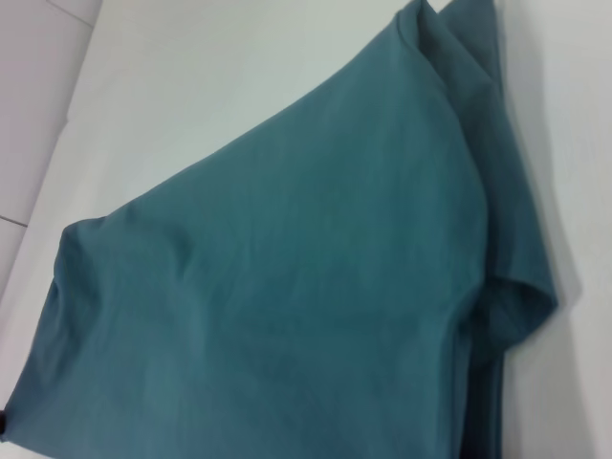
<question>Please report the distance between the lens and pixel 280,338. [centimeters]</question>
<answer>31.6 centimeters</answer>
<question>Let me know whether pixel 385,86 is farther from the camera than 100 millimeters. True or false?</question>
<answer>true</answer>
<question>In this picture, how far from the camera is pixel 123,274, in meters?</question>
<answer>0.508 meters</answer>
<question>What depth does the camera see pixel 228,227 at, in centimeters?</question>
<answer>40.0 centimeters</answer>
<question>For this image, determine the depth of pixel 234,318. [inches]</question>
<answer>13.9 inches</answer>
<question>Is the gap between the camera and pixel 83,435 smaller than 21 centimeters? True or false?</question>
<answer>false</answer>
